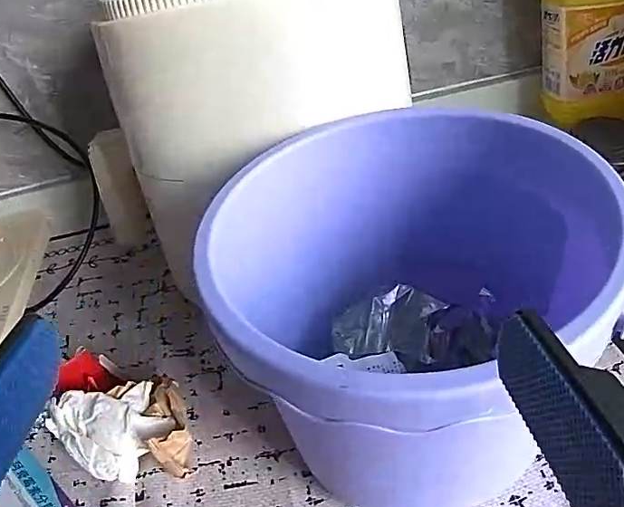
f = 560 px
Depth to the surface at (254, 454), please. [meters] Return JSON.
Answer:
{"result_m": 0.342}
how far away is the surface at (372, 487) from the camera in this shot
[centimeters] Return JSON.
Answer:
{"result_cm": 25.2}
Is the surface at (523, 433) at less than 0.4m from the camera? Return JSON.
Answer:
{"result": true}
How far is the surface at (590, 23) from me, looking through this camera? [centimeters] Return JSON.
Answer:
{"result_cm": 48.1}
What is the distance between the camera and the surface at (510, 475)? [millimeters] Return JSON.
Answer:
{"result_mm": 268}
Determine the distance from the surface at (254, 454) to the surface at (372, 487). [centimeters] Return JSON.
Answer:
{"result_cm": 11.1}
